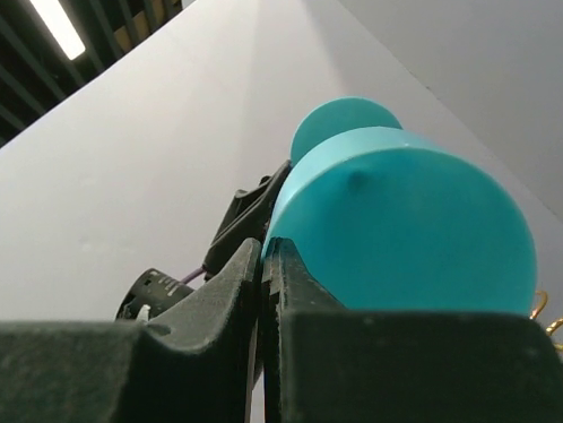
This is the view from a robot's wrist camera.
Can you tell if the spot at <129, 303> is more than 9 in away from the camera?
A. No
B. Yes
B

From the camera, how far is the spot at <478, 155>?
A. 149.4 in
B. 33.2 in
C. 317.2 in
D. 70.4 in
B

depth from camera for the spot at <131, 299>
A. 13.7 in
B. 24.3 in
A

